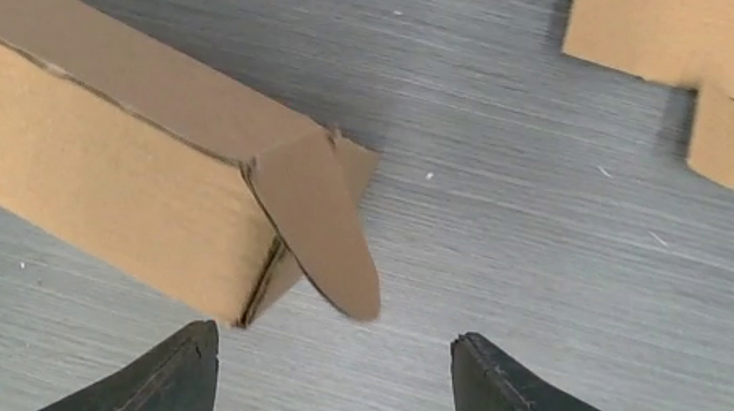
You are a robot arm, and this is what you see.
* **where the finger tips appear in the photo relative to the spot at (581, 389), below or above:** above
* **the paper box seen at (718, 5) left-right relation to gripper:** right
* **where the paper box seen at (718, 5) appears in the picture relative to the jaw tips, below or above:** above
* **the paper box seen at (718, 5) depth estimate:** 33 cm
